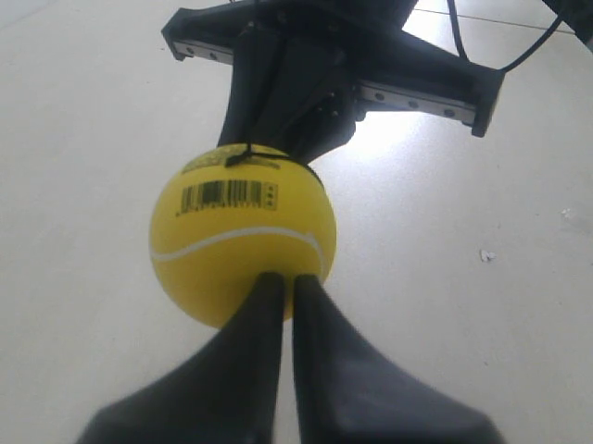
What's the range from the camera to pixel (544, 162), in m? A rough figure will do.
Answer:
Estimated at 0.38 m.
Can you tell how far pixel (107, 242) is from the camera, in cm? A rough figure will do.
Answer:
26 cm.
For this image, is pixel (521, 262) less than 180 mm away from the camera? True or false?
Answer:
False.
